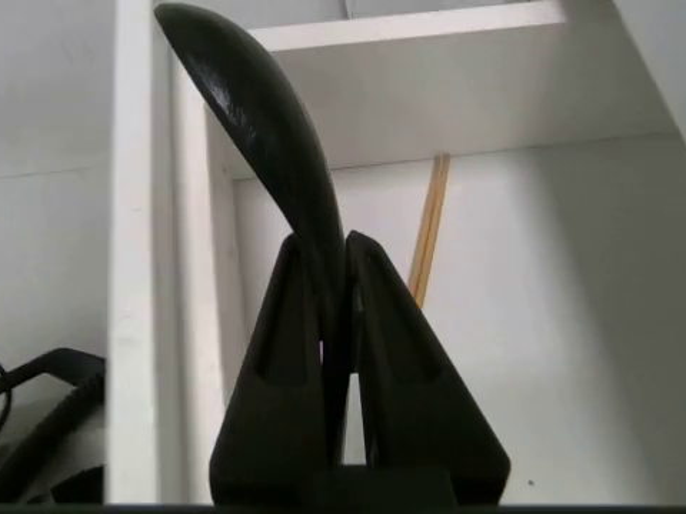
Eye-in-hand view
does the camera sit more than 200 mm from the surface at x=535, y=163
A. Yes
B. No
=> A. Yes
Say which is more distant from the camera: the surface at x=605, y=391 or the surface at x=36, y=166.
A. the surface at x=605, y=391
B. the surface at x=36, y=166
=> B. the surface at x=36, y=166
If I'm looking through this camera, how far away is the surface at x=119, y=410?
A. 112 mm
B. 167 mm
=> B. 167 mm
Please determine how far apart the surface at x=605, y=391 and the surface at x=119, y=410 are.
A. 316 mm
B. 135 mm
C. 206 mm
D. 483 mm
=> A. 316 mm
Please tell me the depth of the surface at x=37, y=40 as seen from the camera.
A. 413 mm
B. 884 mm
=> B. 884 mm
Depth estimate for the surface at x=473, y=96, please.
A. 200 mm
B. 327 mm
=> B. 327 mm
